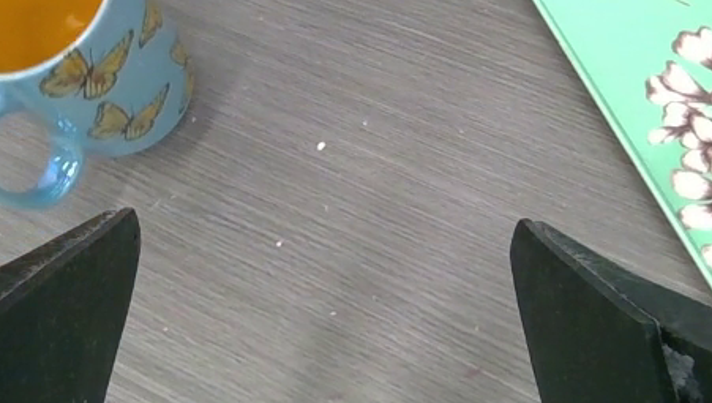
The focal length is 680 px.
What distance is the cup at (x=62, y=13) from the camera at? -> 13.1 in
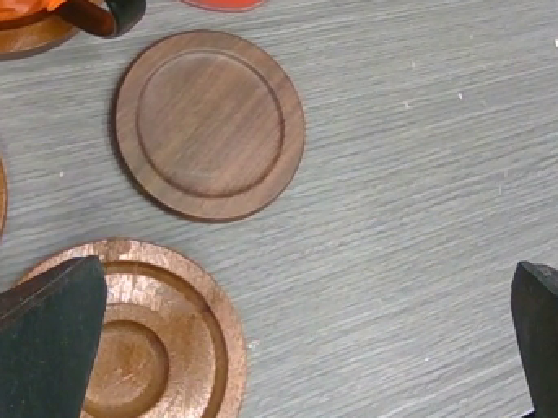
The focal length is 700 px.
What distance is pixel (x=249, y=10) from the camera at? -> 13.5 in
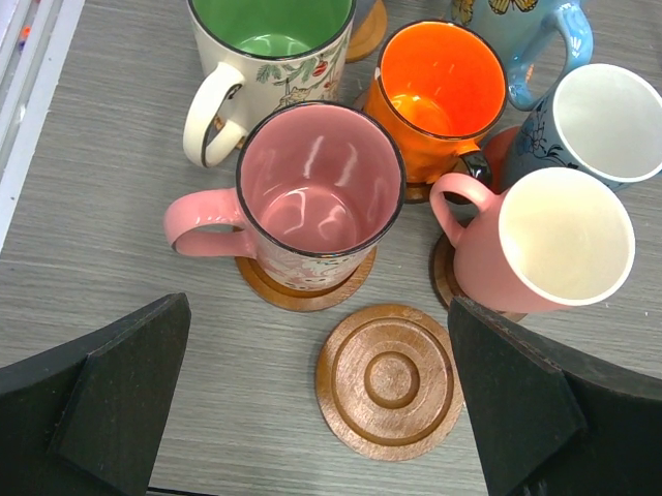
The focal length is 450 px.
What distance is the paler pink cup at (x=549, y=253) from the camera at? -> 11.8 in
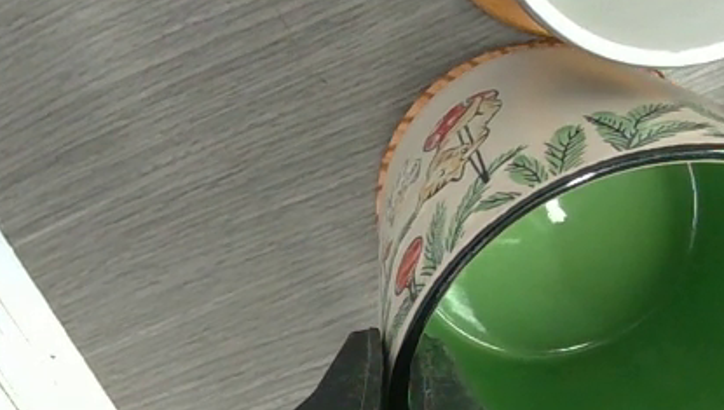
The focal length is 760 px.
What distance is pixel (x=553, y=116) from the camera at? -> 5.6 in
